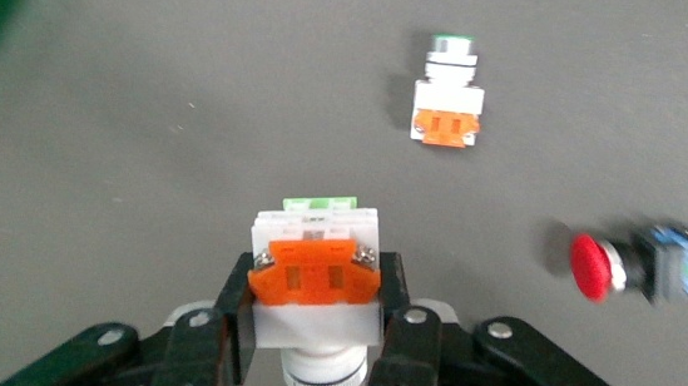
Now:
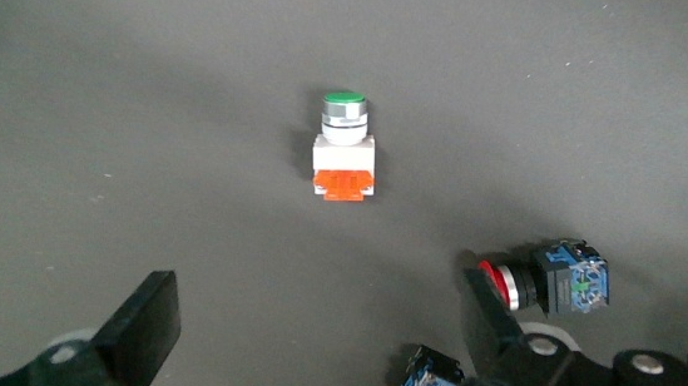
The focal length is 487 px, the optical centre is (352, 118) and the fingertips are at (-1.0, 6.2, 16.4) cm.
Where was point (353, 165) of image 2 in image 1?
[457, 107]
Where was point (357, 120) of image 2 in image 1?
[466, 60]
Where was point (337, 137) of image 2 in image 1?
[442, 76]
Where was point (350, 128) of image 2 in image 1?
[457, 66]
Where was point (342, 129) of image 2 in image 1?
[449, 67]
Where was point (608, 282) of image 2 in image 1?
out of view
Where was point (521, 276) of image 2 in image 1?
[628, 255]
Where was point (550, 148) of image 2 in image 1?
[665, 116]
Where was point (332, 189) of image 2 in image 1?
[433, 133]
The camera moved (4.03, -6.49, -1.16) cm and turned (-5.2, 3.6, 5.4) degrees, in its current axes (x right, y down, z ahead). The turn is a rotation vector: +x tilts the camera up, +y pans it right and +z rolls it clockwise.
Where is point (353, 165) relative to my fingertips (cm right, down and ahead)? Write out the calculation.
In image 1: (457, 107)
Lens distortion: small
Corrected for the turn = (457, 107) rotated by (5.2, -3.6, -5.4) degrees = (422, 55)
Disparity in y = 55 − 165 = -110 px
Pixels from centre = 55 − 118 = -63 px
Depth = (focal length × move down − pixels from centre × move ahead) ÷ disparity = (487 × (-6.49) − (-63) × (-1.16)) ÷ (-110) = (-3160.63 − 73.08) ÷ (-110) = -3233.71 ÷ (-110) = 29.4 cm
Right of the camera = (x − centre x) × depth ÷ focal length = (353 − 352) × 29.4 ÷ 487 = 0.1 cm
Down from the camera = (y − centre y) × depth ÷ focal length = (165 − 118) × 29.4 ÷ 487 = 2.8 cm
Offset = (right, down, depth) − fingertips = (0.1, 2.8, 29.4) − (-1.0, 6.2, 16.4) = (1.1, -3.4, 13.0) cm
Between the fingers? no
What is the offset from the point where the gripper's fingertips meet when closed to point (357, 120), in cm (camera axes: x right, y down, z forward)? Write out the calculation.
In image 1: (466, 60)
Lens distortion: small
Corrected for the turn = (466, 60) rotated by (5.2, -3.6, -5.4) degrees = (428, 6)
Disparity in y = 6 − 120 = -114 px
Pixels from centre = 6 − 118 = -112 px
Depth = (focal length × move down − pixels from centre × move ahead) ÷ disparity = (487 × (-6.49) − (-112) × (-1.16)) ÷ (-114) = (-3160.63 − 129.92) ÷ (-114) = -3290.55 ÷ (-114) = 28.9 cm
Right of the camera = (x − centre x) × depth ÷ focal length = (357 − 352) × 28.9 ÷ 487 = 0.3 cm
Down from the camera = (y − centre y) × depth ÷ focal length = (120 − 118) × 28.9 ÷ 487 = 0.1 cm
Offset = (right, down, depth) − fingertips = (0.3, 0.1, 28.9) − (-1.0, 6.2, 16.4) = (1.3, -6.1, 12.5) cm
Between the fingers? no
